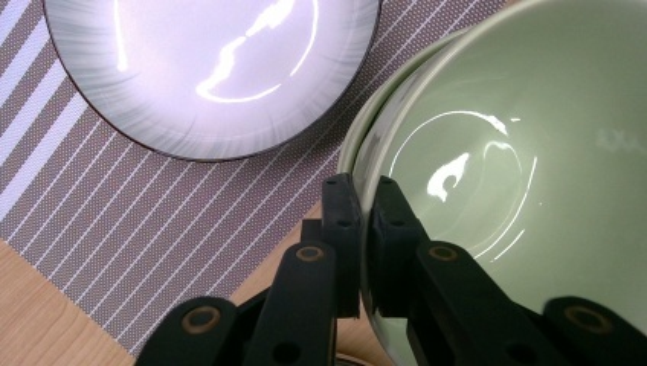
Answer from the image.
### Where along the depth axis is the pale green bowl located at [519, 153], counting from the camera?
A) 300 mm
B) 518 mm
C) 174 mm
C)

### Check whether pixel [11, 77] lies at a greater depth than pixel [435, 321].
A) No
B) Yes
B)

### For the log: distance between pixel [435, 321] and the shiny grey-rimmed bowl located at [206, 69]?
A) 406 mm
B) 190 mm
B)

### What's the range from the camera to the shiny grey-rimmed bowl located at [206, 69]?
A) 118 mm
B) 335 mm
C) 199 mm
C)

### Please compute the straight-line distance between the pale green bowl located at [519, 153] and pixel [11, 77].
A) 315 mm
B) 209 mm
A)

